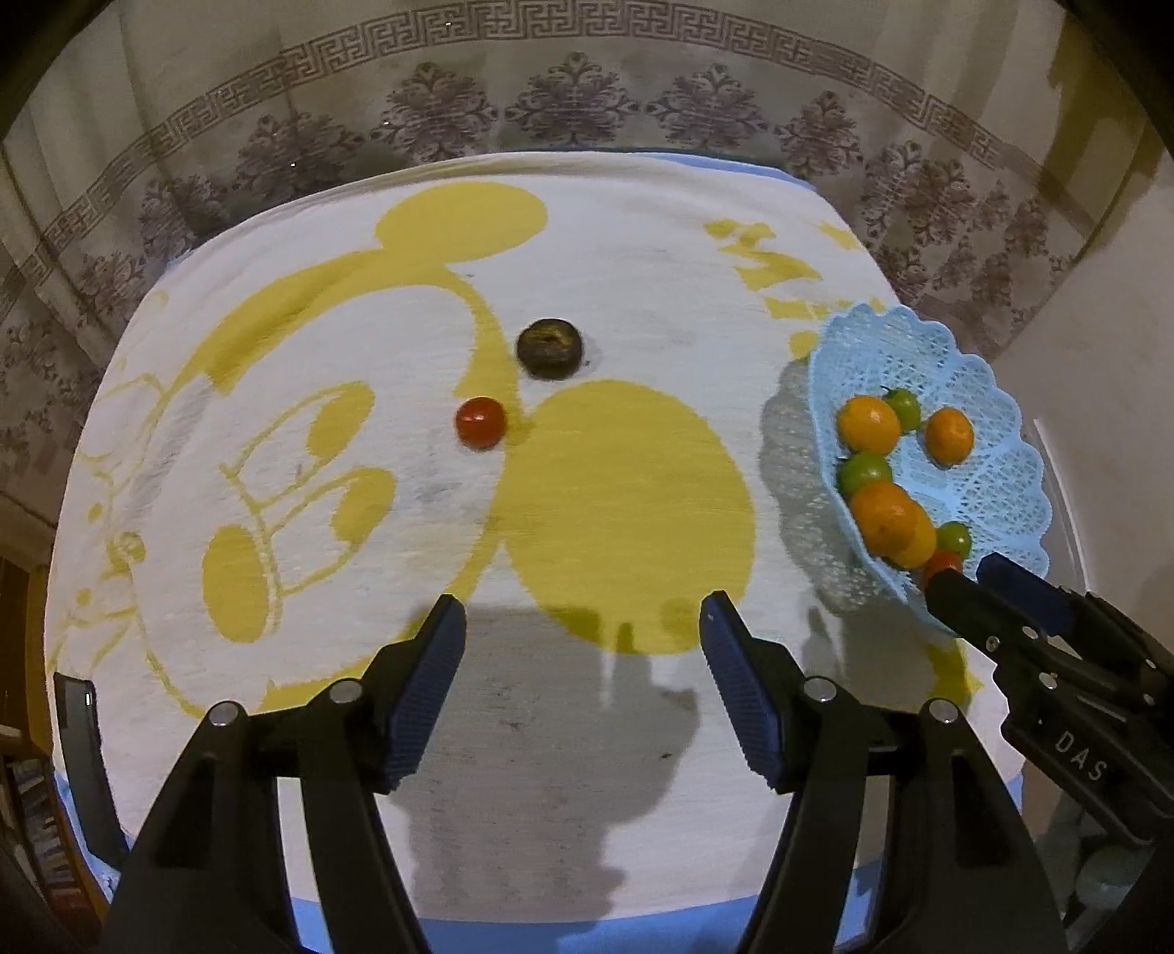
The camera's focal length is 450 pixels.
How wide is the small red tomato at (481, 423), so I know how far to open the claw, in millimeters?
Approximately 28 mm.
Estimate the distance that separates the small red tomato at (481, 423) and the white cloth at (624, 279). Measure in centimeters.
Approximately 15.4 cm.
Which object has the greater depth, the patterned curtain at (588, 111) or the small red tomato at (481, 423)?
The patterned curtain.
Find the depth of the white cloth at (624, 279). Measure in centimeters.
Approximately 29.6 cm.
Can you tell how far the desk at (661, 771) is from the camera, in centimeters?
Approximately 18.3 cm.
